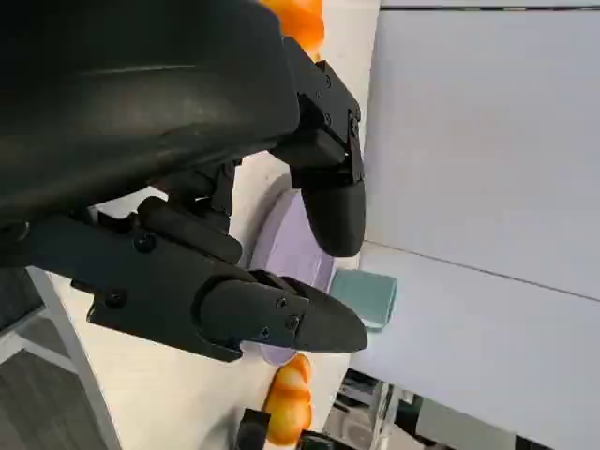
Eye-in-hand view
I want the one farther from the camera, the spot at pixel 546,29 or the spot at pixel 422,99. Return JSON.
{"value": "spot at pixel 422,99"}

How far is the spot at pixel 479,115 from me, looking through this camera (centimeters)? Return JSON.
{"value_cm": 54.3}

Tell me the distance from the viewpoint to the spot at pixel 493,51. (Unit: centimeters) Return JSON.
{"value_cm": 49.9}

